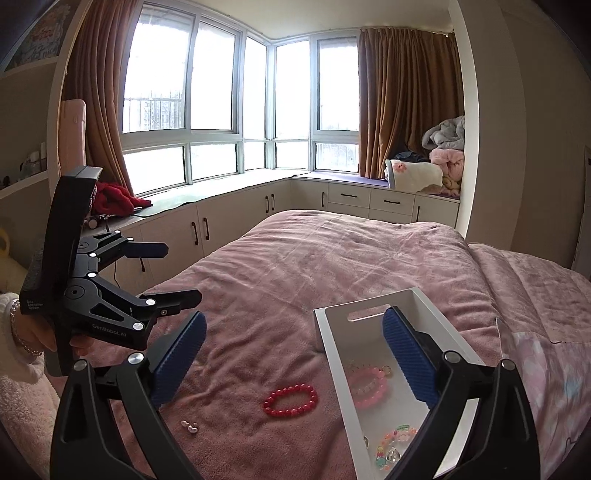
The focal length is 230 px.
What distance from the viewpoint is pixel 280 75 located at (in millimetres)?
2195

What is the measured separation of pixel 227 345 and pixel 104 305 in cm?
29.7

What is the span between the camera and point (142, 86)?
3.492 feet

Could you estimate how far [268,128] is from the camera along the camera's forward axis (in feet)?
8.170

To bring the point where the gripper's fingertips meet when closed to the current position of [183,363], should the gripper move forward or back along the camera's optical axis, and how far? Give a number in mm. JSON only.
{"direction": "back", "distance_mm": 45}

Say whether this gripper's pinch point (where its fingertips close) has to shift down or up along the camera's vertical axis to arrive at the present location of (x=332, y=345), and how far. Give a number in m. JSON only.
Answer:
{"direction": "down", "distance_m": 0.093}

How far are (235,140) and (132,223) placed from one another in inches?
63.04

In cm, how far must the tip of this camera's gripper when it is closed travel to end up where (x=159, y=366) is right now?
8.3

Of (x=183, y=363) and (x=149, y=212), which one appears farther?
(x=149, y=212)

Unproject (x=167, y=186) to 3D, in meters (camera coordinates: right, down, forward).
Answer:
(-1.016, -0.475, 1.569)

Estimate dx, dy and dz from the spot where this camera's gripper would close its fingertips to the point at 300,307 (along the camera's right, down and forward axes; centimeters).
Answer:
(1.0, 9.5, 34.0)

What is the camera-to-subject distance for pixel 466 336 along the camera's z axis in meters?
0.299

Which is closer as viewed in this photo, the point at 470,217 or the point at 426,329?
the point at 426,329

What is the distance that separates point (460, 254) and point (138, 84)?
2.078 m

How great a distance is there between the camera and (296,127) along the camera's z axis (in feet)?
7.860

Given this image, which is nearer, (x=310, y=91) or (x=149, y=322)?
(x=149, y=322)

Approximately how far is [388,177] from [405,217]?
343 mm

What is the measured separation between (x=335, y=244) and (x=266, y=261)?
0.777 ft

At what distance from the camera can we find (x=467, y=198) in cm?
118.9

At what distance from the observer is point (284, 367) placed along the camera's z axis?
33.2cm

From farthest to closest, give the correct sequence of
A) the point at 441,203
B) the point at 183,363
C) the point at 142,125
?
the point at 441,203 > the point at 142,125 > the point at 183,363

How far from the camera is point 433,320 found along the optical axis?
28.3 cm

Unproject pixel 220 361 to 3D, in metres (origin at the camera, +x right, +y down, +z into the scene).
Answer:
(-0.128, 0.199, 0.339)

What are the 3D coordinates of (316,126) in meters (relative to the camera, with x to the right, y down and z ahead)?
(0.235, -1.318, 2.252)

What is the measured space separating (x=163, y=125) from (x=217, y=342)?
5.645 ft

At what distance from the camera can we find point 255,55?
193.9cm

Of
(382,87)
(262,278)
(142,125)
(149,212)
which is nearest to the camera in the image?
(262,278)
